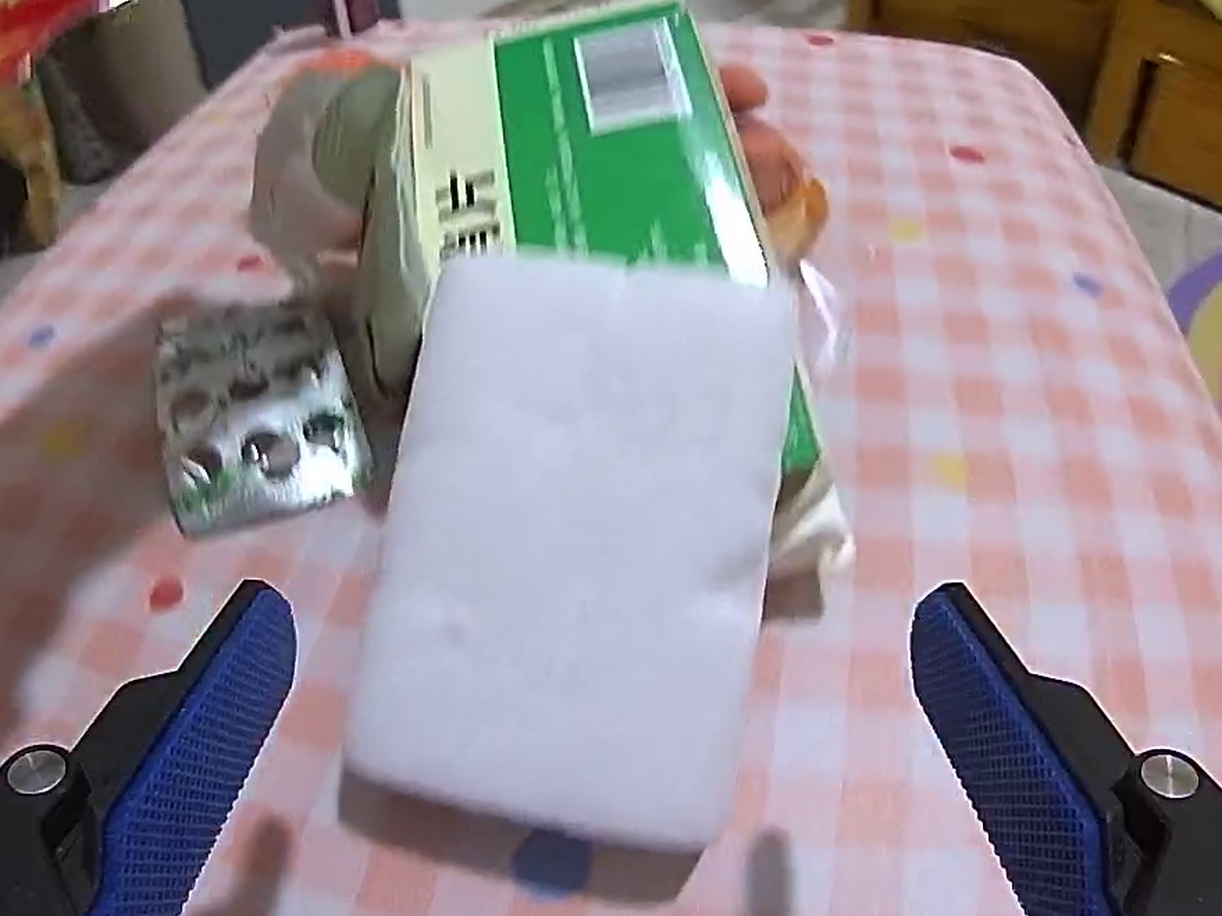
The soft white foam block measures sixty-six millimetres across.
